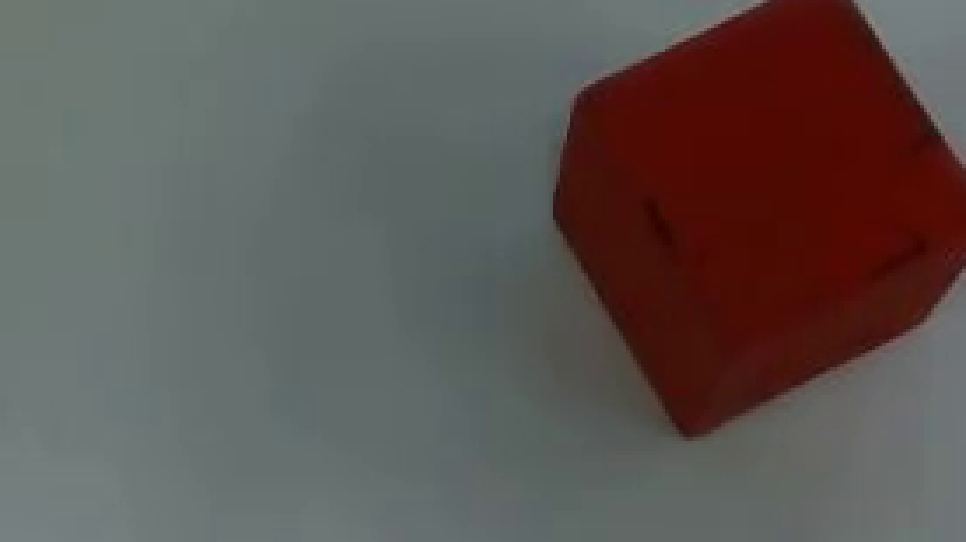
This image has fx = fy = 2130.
sensor-to-block at pixel (x=771, y=204) distance: 33.7 cm
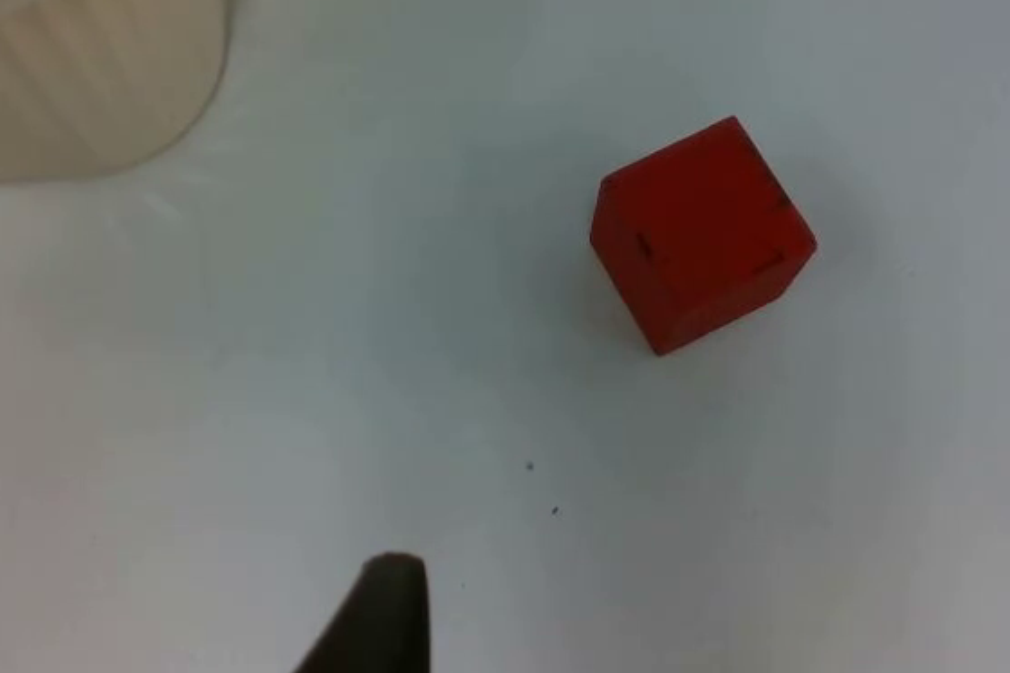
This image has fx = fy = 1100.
sensor-to-small red block at pixel (x=702, y=233) distance: 33.7 cm
